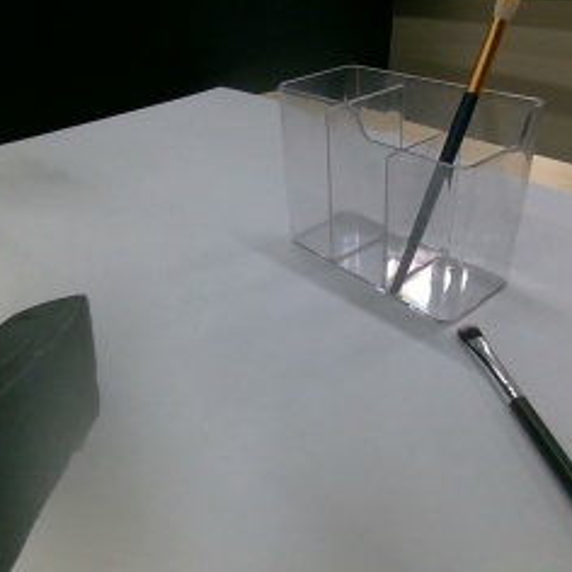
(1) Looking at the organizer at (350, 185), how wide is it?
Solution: about 0.129 m
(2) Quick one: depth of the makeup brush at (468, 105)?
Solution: about 0.257 m
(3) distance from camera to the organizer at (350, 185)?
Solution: about 0.273 m
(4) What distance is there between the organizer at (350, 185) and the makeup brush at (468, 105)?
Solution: about 0.069 m
